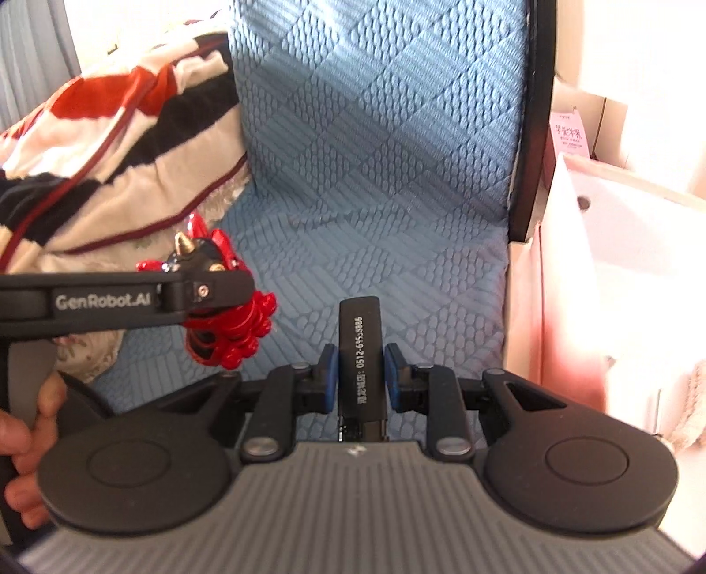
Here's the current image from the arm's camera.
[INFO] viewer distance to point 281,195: 43.5 centimetres
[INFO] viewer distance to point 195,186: 35.4 centimetres
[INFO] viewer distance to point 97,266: 25.3 centimetres
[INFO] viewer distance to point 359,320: 15.3 centimetres
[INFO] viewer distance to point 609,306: 26.1 centimetres
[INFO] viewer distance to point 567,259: 19.6 centimetres
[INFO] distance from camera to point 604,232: 27.7 centimetres
